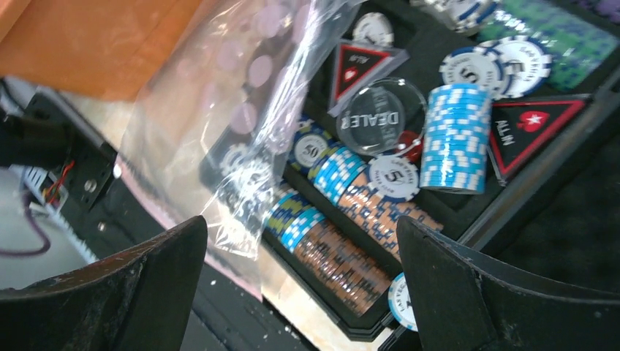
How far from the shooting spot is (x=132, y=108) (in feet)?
1.285

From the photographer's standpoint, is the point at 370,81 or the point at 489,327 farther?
the point at 370,81

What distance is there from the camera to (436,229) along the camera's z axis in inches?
8.44

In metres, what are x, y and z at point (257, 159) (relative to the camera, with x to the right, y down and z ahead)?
(-0.042, -0.014, 0.251)

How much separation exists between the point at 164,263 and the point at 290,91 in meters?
0.152

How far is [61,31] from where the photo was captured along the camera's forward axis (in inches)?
10.24

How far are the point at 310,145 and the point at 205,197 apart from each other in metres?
0.115

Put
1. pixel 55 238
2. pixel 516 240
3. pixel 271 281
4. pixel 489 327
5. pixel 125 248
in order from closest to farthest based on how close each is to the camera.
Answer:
1. pixel 489 327
2. pixel 516 240
3. pixel 271 281
4. pixel 125 248
5. pixel 55 238

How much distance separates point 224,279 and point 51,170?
284 millimetres

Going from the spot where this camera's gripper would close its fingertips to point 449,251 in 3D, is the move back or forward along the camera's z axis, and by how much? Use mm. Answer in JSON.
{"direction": "back", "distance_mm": 49}

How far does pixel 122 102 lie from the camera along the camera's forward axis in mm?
403

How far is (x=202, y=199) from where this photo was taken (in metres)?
0.300

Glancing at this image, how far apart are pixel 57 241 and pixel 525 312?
1.711ft

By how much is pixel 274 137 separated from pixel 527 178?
17.2 cm

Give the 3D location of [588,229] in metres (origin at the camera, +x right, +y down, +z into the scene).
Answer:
(0.166, 0.031, 0.186)

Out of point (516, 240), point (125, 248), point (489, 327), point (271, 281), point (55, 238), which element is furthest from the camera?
point (55, 238)

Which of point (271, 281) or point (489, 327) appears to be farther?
point (271, 281)

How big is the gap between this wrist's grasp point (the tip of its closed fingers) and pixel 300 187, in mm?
108

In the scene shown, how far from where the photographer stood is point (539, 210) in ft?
0.666

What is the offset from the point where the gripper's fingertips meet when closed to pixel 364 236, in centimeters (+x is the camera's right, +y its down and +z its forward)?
(4.4, 2.3, 8.5)

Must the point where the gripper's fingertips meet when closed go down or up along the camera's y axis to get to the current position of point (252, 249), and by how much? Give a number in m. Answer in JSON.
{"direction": "down", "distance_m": 0.036}

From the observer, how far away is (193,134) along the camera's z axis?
318 millimetres

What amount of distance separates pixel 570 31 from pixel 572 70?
0.024 meters

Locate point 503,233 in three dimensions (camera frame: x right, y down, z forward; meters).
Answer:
(0.127, 0.037, 0.206)

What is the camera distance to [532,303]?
6.0cm

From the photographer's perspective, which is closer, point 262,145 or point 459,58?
point 459,58

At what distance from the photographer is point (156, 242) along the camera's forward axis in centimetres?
10.5
